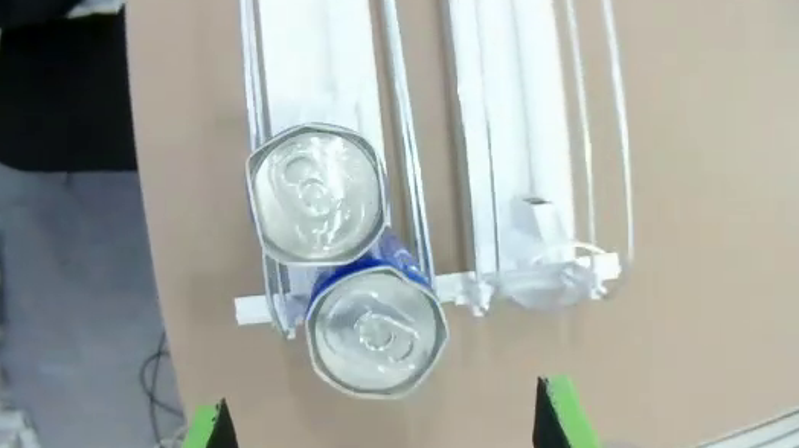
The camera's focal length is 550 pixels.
**Am I right that the blue-and-white can at (375, 317) is wider than 80 millimetres? Return JSON.**
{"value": false}

